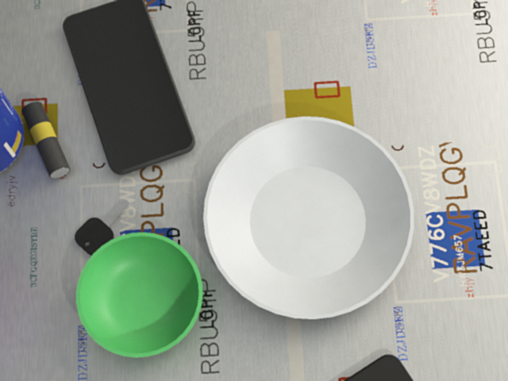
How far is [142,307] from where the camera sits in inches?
29.62

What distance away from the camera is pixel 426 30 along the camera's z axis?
2.713ft

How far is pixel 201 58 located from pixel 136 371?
0.273 meters

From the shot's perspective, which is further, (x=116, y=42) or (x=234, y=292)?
(x=116, y=42)

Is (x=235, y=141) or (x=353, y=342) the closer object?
(x=353, y=342)

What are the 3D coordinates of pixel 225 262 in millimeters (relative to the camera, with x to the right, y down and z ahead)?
(-23, 57, 745)

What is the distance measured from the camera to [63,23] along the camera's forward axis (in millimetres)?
827

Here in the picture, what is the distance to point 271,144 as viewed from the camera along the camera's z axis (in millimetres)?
780

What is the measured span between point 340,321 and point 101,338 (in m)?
0.187

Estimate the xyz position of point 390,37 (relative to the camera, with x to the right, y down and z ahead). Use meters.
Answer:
(0.119, -0.133, 0.825)

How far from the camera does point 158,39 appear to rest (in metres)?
0.821

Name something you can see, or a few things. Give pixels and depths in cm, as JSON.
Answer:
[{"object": "plate", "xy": [309, 217], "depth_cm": 77.3}, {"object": "key", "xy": [98, 230], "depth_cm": 77.3}]

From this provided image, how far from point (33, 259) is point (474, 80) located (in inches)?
15.74

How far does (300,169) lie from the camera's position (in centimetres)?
78.6

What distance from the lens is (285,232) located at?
30.29 inches

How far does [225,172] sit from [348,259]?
0.121 meters

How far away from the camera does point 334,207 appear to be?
0.775m
